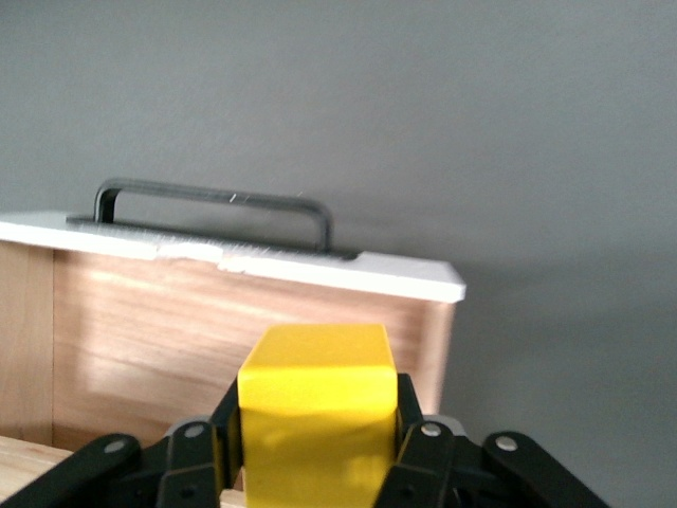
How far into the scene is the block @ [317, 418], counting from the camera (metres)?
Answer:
0.123 metres
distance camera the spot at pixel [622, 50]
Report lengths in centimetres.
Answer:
35.3 centimetres
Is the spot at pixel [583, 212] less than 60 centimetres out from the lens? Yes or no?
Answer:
yes
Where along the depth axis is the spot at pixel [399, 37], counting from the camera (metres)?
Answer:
0.370 metres
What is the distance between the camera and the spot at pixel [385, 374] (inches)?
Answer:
4.8 inches
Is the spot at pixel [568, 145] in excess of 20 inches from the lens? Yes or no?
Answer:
no
